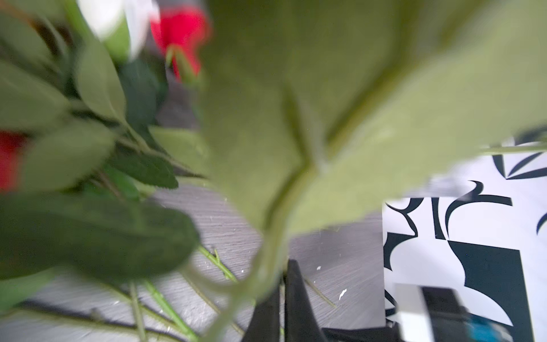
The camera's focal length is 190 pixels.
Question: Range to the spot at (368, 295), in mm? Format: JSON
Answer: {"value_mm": 499}

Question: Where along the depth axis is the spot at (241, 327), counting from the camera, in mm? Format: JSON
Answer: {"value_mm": 220}

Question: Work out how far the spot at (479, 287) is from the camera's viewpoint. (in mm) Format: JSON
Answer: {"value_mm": 504}

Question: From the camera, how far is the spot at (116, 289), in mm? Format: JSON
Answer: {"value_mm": 145}

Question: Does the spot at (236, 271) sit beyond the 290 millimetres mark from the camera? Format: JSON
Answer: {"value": false}

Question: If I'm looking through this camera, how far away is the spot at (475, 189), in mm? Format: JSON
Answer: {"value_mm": 546}

